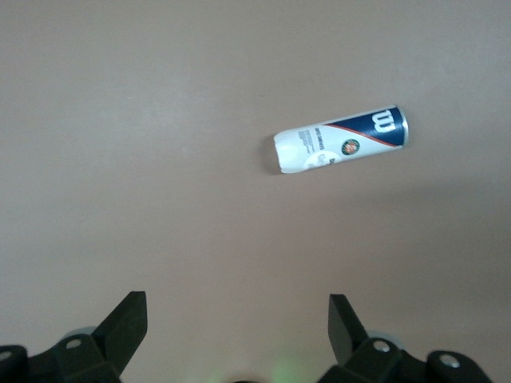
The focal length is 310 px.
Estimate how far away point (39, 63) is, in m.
0.567
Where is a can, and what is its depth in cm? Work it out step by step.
Location: (378, 131)
Edge pixels: (277, 154), (407, 124)
Size in pixels = sqrt((407 - 277)**2 + (154 - 124)**2) = 133 px
True size ~ 21.3 cm
Depth = focal length * true size / size in pixels = 310 * 21.3 / 133 = 49.6 cm
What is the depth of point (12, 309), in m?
0.678
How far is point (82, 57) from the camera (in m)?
0.562
